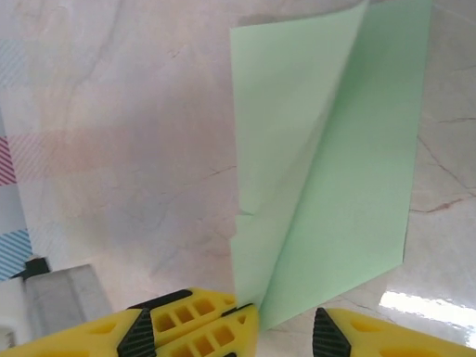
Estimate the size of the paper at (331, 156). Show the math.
Actual size ≈ 12.9 cm
Edges: (331, 15), (331, 297)
Size in the image = 297 − 15 = 282 px
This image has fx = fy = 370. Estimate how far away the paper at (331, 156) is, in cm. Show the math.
Distance from the camera = focal length × actual size / size in the image = 370 × 12.9 / 282 = 16.9 cm
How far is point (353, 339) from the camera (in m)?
0.071
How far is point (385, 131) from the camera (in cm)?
14.4
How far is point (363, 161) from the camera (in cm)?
15.3
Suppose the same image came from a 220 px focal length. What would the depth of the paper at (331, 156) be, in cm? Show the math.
Distance from the camera = focal length × actual size / size in the image = 220 × 12.9 / 282 = 10.1 cm
